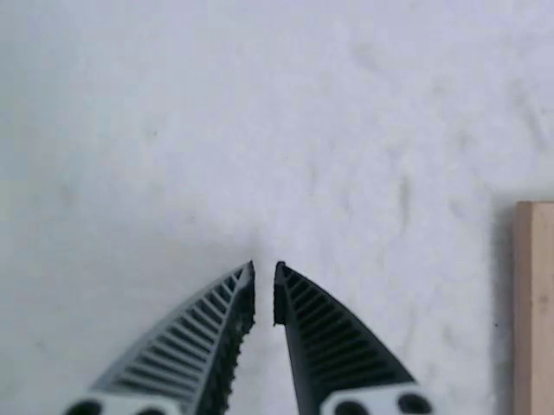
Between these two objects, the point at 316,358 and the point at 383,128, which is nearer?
the point at 316,358

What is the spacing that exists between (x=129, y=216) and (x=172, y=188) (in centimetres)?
1.8

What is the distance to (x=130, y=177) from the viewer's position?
13.2 cm

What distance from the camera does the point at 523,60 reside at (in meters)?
0.131

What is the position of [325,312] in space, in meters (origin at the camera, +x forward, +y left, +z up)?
(0.098, -0.012, -0.026)

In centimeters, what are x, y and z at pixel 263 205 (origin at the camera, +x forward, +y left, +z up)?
(13.2, 0.5, 0.1)

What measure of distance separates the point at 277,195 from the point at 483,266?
0.073m

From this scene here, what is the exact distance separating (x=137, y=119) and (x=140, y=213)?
0.104 feet

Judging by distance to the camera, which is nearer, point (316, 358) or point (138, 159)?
point (316, 358)

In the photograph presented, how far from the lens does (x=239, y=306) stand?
0.108 meters

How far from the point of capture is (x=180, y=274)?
0.133 metres

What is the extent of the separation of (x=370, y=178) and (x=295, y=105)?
0.035 m

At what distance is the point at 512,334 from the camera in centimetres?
13.2

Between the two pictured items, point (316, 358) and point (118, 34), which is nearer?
point (316, 358)

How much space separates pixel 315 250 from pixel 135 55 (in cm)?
8.9

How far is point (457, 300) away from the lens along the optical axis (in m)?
0.132

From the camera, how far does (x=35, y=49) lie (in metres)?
0.132

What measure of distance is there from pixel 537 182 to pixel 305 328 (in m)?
0.096

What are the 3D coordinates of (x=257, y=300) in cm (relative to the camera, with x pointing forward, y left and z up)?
(13.3, 0.7, -3.1)

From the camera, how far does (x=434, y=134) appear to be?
0.431ft

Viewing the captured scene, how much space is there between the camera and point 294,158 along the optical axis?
132mm
